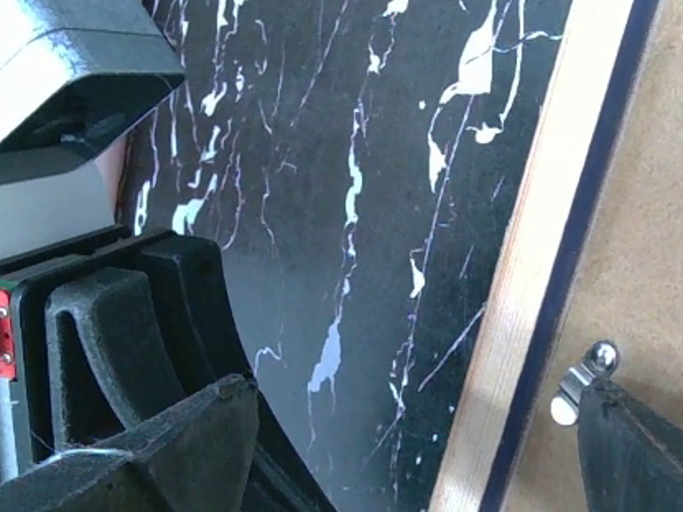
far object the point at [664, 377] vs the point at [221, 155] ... The point at [221, 155]
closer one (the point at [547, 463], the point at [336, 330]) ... The point at [547, 463]
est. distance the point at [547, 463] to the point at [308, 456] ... 4.5 inches
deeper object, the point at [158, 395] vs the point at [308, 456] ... The point at [308, 456]
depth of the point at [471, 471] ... 6.7 inches
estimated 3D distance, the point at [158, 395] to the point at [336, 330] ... 3.3 inches
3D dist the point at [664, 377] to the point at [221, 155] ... 8.8 inches
